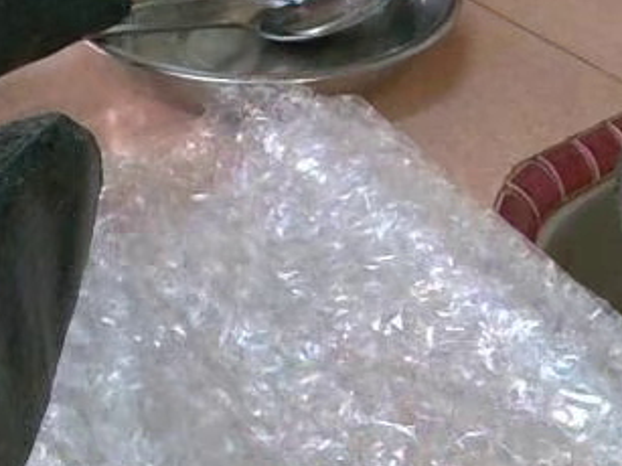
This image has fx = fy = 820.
Where along the depth axis is the point at <416, 209>, counting from the camera (inches)? Answer in a sentence.
From the lens, the point at <416, 209> is about 7.9 inches away.
Is the point at <618, 430> located more distant from the camera compared to the point at <475, 276>? Yes or no?
no
What is the Euclidean distance between the point at <331, 302> and the point at <475, 276> (inches)? Answer in a sentence.
The Euclidean distance from the point at <331, 302> to the point at <475, 276> measures 1.3 inches.
If I drew a straight line from the point at <618, 430> to the point at <539, 47>, how long would it be (inches)? Answer in a sentence.
Measured point to point, the point at <618, 430> and the point at <539, 47> are 8.7 inches apart.
Is the point at <331, 302> set back farther from the camera than the point at <539, 47>? Yes or no?
no
Where along the depth axis is the point at <487, 17>, counting from the camera (inches)? Answer in a sentence.
As far as I can tell, the point at <487, 17> is 14.2 inches from the camera.
Estimate the real-world distance between the point at <416, 209> and the point at <487, 17>. Report lengths in inches. Answer in a sentence.
The distance of the point at <416, 209> from the point at <487, 17> is about 7.6 inches.
